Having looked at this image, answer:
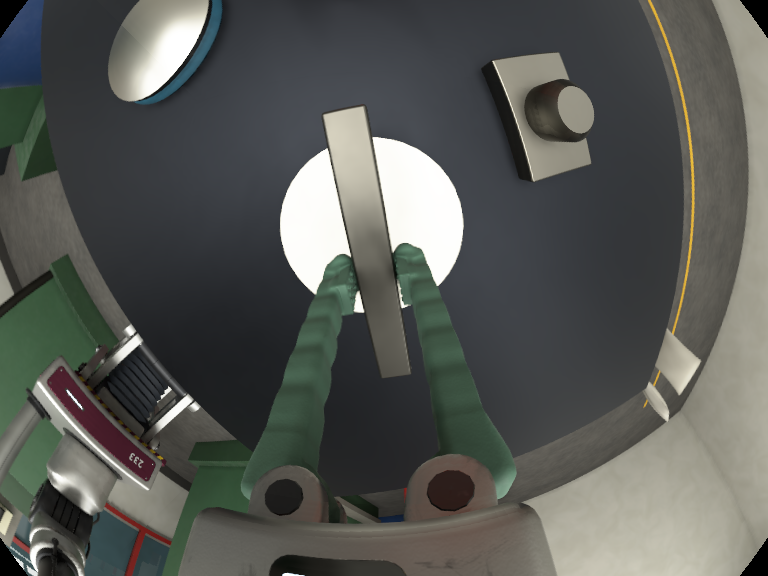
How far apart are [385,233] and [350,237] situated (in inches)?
0.77

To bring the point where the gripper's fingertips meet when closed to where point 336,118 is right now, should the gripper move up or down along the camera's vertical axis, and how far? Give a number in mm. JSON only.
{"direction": "up", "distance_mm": 74}

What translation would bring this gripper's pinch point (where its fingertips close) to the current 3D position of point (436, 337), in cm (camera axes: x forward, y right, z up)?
(-8.3, 2.2, -2.9)

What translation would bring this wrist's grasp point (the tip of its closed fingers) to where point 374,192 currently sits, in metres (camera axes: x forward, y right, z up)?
(-0.034, 0.000, 0.038)

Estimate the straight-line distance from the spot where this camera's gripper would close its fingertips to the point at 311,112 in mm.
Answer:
167

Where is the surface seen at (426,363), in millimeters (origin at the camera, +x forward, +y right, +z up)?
(84, 13, -24)

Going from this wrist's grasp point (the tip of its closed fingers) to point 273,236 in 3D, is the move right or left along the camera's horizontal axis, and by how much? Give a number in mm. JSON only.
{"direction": "left", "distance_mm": 110}

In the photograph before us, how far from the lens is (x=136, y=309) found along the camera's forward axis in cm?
30.8

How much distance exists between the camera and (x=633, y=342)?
1.178 ft

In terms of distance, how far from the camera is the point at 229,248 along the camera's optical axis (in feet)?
0.894

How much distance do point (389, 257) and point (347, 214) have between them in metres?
0.034

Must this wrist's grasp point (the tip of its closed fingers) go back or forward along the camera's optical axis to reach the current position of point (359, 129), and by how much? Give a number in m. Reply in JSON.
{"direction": "back", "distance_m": 0.049}

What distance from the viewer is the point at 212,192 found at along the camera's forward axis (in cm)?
24.3

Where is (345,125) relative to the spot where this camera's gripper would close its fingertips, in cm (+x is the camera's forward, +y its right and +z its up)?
(-5.0, -1.5, 7.0)

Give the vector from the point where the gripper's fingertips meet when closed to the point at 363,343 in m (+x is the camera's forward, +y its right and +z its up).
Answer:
(0.160, -0.020, -0.080)

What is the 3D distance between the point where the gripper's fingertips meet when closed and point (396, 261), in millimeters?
17

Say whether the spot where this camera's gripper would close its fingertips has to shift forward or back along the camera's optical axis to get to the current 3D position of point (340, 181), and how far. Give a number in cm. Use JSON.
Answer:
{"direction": "back", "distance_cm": 3.7}

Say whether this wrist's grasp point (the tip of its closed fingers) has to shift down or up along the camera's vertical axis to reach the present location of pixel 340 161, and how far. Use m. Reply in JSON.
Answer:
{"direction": "up", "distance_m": 0.053}

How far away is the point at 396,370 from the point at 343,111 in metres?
0.170

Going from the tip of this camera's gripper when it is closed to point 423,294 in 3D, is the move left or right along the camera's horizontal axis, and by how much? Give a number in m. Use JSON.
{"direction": "right", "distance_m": 0.022}
